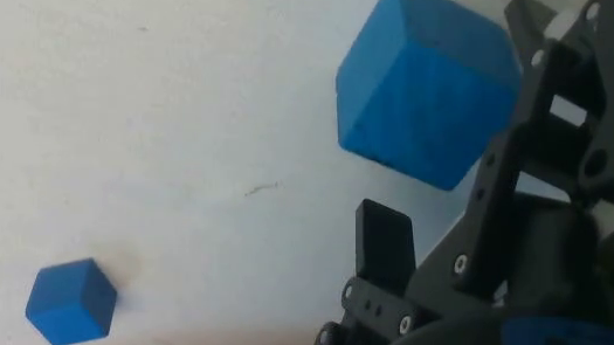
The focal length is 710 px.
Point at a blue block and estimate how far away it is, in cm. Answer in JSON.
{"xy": [427, 81], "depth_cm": 23.3}
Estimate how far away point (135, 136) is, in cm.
30.2
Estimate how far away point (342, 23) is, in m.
0.27
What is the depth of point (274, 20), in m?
0.27
